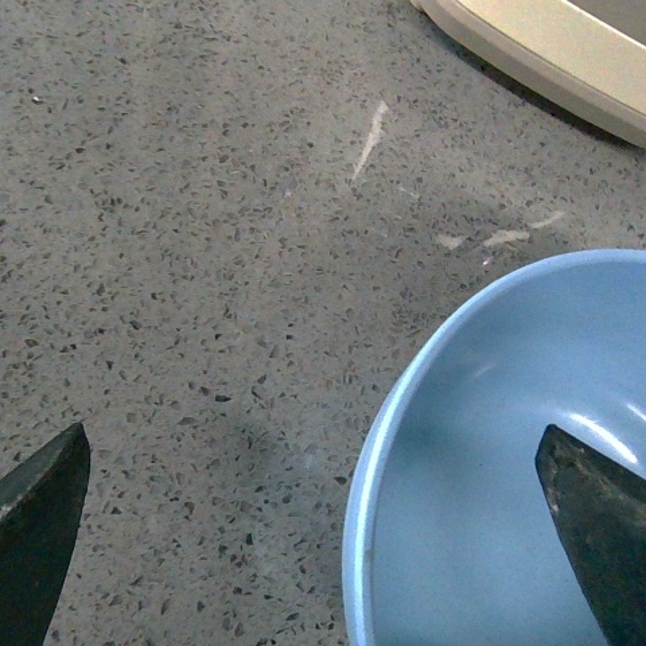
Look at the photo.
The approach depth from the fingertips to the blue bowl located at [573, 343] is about 4.0 centimeters.
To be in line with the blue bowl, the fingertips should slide 7.3 centimeters to the right.
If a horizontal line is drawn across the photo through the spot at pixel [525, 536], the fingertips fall above it.
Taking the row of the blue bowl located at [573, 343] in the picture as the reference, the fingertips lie below it.
